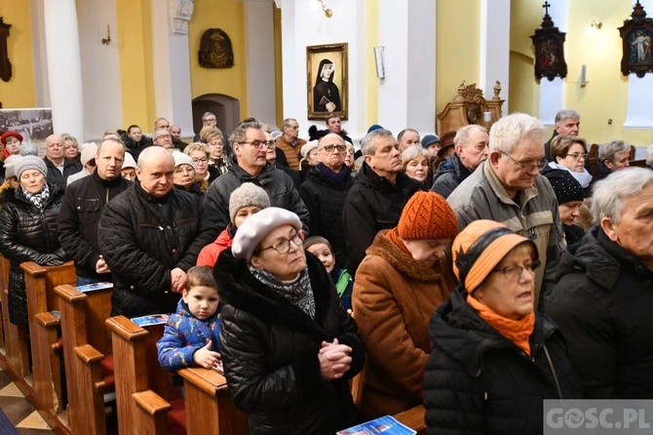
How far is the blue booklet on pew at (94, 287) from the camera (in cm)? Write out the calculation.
Endpoints: (77, 290), (113, 284)
Physical size ≈ 22.7 cm
Apparent size = √((113 - 77)² + (290 - 284)²) = 36 px
Focal length ≈ 680 px
Distance from the camera = focal length × physical size / apparent size = 680 × 22.7 / 36 = 428.8 cm
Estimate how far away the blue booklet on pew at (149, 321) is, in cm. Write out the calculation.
Endpoints: (131, 320), (169, 316)
Physical size ≈ 20.1 cm
Apparent size = √((169 - 131)² + (320 - 316)²) = 38 px
Distance from the camera = focal length × physical size / apparent size = 680 × 20.1 / 38 = 359.7 cm
